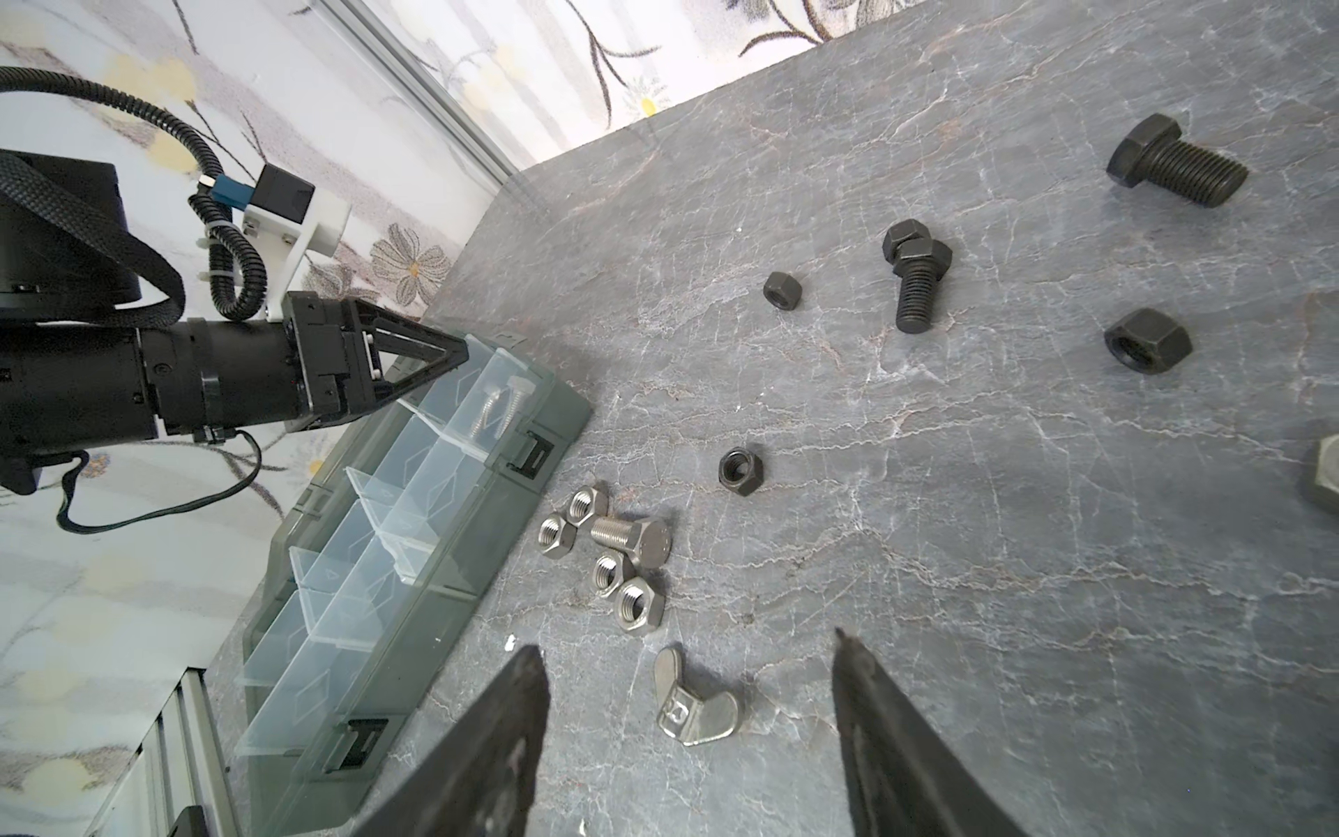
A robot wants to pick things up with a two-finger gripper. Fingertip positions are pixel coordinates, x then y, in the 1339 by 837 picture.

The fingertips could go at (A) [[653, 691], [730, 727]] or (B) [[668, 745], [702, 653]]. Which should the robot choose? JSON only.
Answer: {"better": "B", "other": "too_narrow"}

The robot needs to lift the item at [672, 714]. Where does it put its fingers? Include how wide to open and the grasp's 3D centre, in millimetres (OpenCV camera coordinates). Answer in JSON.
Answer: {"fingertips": [[670, 762], [708, 657]], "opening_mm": 42, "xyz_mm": [1, 128, 210]}

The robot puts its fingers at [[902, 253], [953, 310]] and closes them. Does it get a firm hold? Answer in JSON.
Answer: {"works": false, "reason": "finger_hits_object"}

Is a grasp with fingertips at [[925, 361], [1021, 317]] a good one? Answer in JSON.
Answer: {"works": false, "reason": "misses"}

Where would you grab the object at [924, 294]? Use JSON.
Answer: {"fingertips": [[877, 296], [980, 262]]}

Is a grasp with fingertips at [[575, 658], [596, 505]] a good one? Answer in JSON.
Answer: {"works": false, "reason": "slips"}

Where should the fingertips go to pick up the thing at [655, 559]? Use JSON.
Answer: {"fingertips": [[603, 638], [649, 507]]}

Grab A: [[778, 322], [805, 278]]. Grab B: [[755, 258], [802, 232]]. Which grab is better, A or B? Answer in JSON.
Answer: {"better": "A", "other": "misses"}

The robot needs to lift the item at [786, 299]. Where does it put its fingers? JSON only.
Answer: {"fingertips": [[776, 324], [799, 276]]}

